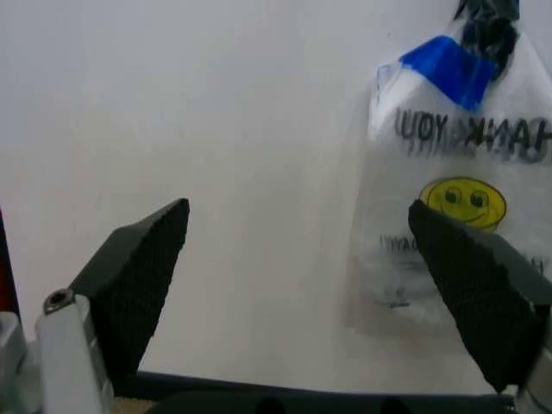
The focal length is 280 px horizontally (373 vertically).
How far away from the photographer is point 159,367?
0.56m

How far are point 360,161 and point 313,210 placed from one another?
9.8 cm

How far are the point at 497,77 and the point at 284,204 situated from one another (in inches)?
13.33

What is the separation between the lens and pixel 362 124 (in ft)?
1.47

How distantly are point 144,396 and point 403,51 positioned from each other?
676 millimetres

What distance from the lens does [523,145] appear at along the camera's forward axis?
0.39 meters

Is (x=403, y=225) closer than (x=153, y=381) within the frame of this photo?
Yes

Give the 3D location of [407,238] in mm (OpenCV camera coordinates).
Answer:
(205, 34, 434)

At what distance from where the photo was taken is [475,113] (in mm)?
408

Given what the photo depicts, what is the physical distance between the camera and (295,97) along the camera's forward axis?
0.44 m

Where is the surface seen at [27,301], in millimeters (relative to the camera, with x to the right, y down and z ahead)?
(-491, 137, 543)

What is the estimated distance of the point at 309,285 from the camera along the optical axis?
510mm

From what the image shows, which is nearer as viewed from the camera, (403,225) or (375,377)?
(403,225)

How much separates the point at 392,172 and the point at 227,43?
28.8 cm

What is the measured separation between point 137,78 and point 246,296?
0.33 metres

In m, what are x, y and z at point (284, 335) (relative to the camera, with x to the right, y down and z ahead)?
(0.016, 0.183, 0.535)

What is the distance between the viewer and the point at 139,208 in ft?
1.61

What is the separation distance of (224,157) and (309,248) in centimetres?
18.8

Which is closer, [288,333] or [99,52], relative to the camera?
[99,52]

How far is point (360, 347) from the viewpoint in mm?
533

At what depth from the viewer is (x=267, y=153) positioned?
1.516ft
